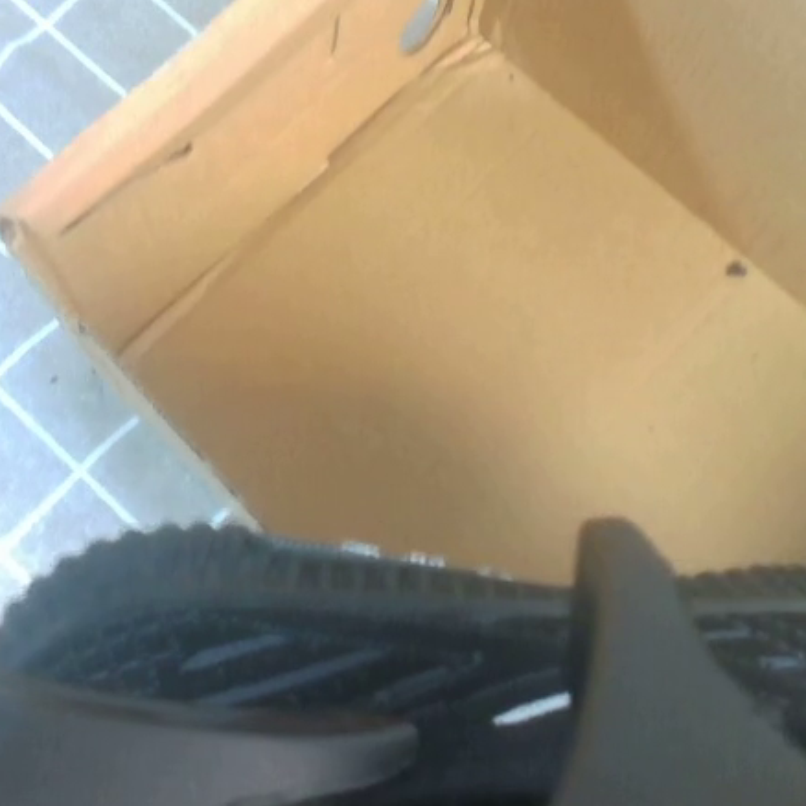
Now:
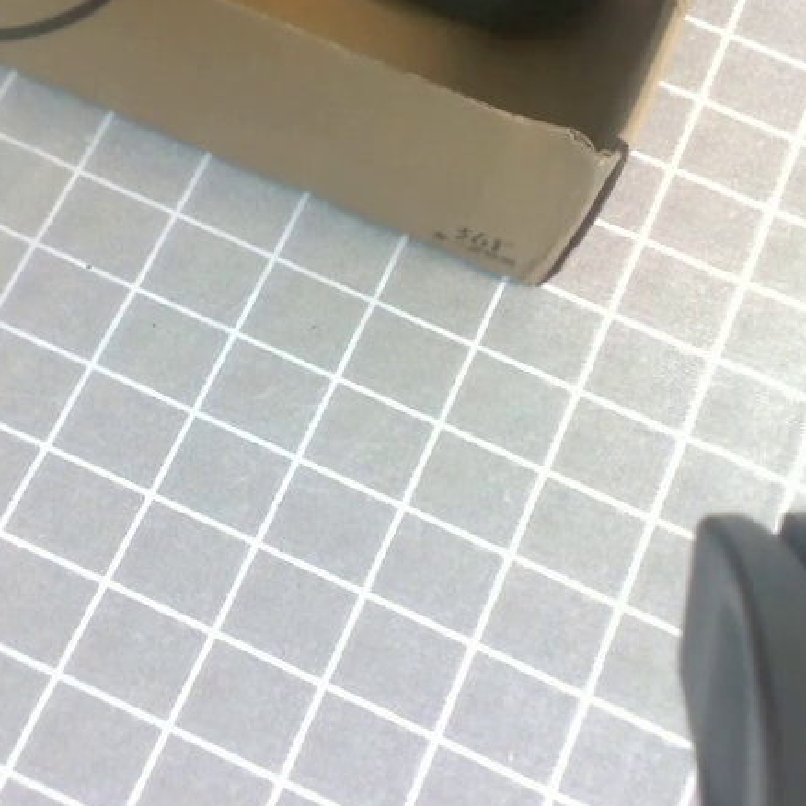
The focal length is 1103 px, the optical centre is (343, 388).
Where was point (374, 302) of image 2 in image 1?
out of view
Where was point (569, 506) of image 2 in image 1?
out of view
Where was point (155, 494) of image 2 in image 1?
out of view
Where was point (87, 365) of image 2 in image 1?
out of view
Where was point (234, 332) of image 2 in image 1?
out of view
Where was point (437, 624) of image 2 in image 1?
out of view
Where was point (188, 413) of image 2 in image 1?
out of view
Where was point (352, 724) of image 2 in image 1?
out of view
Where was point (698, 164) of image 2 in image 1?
out of view
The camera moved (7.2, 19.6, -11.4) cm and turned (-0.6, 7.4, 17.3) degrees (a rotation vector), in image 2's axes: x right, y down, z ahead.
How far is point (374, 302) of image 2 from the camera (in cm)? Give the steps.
Same point in image 1: out of view, so can't triangulate
Depth by eye ≈ 48.3 cm
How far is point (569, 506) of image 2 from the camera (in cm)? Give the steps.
Same point in image 1: out of view, so can't triangulate
Depth by eye ≈ 46.0 cm
